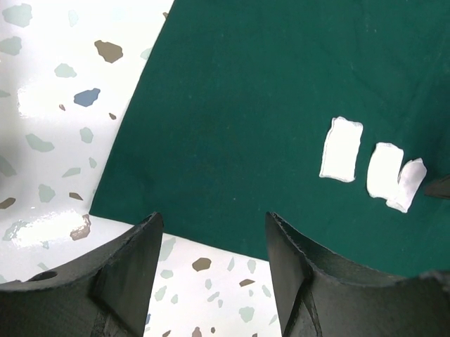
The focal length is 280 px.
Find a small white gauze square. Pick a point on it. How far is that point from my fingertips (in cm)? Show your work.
Where the fingertips would meet: at (214, 216), depth ≈ 14.8 cm
Small white gauze square: at (342, 140), depth ≈ 30.6 cm
Forward = object depth − fingertip depth = 30.6 − 14.8 = 15.8 cm
Right of the fingertips ≈ 13.5 cm
Down from the fingertips ≈ -5.8 cm
Straight-line distance = √(forward² + right² + down²) = √(15.8² + 13.5² + (-5.8)²) = 21.6 cm
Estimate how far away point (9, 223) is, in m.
0.198
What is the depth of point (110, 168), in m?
0.216
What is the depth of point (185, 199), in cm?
24.6
